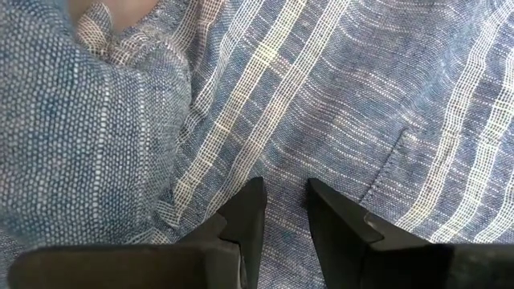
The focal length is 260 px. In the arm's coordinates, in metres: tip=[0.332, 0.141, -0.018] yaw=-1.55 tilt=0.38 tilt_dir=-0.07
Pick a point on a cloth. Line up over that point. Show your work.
Cloth: pixel (287, 201)
Going straight down, the gripper lands at: (283, 192)
Error right in the picture ~ 0.002 m
Error up in the picture ~ -0.003 m
Picture right, in the arm's axes = (cos(yaw), sin(yaw)) = (cos(-1.55), sin(-1.55)) = (0.021, -1.000)
Picture up, in the arm's axes = (-sin(yaw), cos(yaw)) = (1.000, 0.021)
Move = error right * picture right + error up * picture up = 0.002 * (0.021, -1.000) + (-0.003) * (1.000, 0.021) = (-0.003, -0.002) m
Target = tip + move = (0.332, 0.141) + (-0.003, -0.002) = (0.329, 0.139) m
Distance to move = sqrt((-0.003)**2 + (-0.002)**2) = 0.004 m
Lined up before moving (within 0.02 m)? 0.004 < 0.02, so yes
